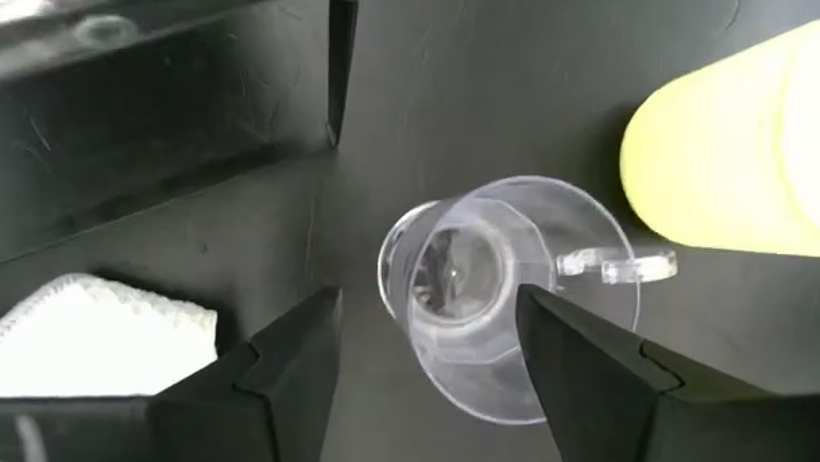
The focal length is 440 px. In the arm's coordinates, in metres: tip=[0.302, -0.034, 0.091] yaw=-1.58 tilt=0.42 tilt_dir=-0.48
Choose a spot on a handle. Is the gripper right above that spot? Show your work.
Handle: at (650, 268)
Spot straight below the gripper: (375, 278)
Error right in the picture ≈ 0.073 m
Error up in the picture ≈ 0.009 m
Picture right, in the arm's axes = (cos(yaw), sin(yaw)) = (cos(-1.58), sin(-1.58)) = (-0.009, -1.000)
Picture up, in the arm's axes = (-sin(yaw), cos(yaw)) = (1.000, -0.009)
Move = error right × picture right + error up × picture up = 0.073 × (-0.009, -1.000) + 0.009 × (1.000, -0.009) = (0.008, -0.073) m
Goal = tip + move = (0.302, -0.034) + (0.008, -0.073) = (0.310, -0.107) m
Distance to move = √(0.008² + (-0.073)²) = 0.073 m
Lined up (within 0.02 m)? 0.073 ≥ 0.02, so no
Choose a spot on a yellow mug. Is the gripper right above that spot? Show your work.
Yellow mug: at (719, 161)
Spot straight below the gripper: (375, 278)
Error right in the picture ≈ 0.117 m
Error up in the picture ≈ 0.046 m
Picture right, in the arm's axes = (cos(yaw), sin(yaw)) = (cos(-1.58), sin(-1.58)) = (-0.009, -1.000)
Picture up, in the arm's axes = (-sin(yaw), cos(yaw)) = (1.000, -0.009)
Move = error right × picture right + error up × picture up = 0.117 × (-0.009, -1.000) + 0.046 × (1.000, -0.009) = (0.045, -0.117) m
Goal = tip + move = (0.302, -0.034) + (0.045, -0.117) = (0.347, -0.151) m
Distance to move = √(0.045² + (-0.117)²) = 0.125 m
Lined up (within 0.02 m)? 0.125 ≥ 0.02, so no
